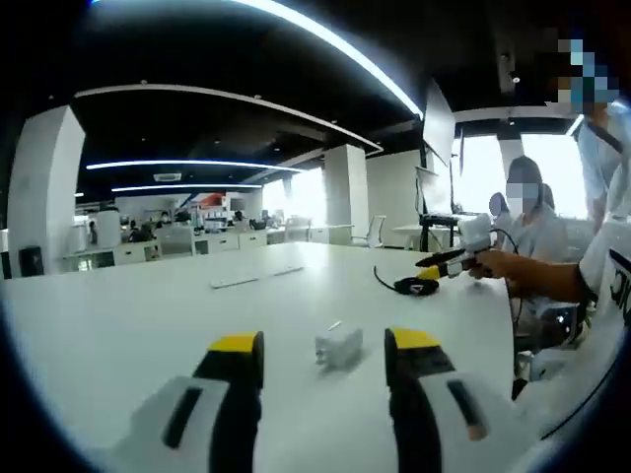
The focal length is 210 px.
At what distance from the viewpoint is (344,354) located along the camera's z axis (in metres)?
0.194

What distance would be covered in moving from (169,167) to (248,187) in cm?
294.8

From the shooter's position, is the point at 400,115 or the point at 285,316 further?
the point at 400,115

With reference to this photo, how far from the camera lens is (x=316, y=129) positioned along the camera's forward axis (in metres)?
3.973

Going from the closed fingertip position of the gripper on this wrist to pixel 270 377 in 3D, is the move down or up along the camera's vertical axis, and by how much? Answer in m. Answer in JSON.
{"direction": "down", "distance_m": 0.097}

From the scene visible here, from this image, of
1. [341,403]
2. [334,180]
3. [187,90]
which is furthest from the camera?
[334,180]

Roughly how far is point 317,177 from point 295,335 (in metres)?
6.442

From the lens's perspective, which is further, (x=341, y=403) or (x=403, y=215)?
(x=403, y=215)

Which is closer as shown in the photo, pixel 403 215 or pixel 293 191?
pixel 403 215

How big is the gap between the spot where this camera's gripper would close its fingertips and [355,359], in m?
0.125

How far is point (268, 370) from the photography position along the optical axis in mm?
187

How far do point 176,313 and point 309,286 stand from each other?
0.992 ft

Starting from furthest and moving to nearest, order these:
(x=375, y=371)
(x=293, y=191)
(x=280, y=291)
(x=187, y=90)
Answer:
(x=293, y=191)
(x=187, y=90)
(x=280, y=291)
(x=375, y=371)

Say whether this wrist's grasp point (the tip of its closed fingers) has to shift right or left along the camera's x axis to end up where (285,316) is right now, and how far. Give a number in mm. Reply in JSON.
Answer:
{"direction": "left", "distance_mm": 54}

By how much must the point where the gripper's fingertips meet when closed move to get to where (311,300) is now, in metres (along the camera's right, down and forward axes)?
(-0.014, 0.076, 0.269)

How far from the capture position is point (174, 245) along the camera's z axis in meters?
1.788

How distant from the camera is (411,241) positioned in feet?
7.735

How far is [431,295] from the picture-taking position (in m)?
0.356

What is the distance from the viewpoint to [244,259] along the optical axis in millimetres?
837

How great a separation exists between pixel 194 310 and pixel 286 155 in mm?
5656

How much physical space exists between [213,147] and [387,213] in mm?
4765

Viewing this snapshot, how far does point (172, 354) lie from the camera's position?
184mm

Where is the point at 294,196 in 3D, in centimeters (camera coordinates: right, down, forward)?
(-85.0, -131.7, 694.8)

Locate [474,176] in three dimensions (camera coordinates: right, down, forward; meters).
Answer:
(3.422, -1.289, 3.502)

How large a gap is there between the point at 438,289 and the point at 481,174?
15.356 ft

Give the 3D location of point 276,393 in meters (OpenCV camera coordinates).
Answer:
(-0.040, 0.148, 0.150)

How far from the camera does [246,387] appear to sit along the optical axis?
0.203 feet
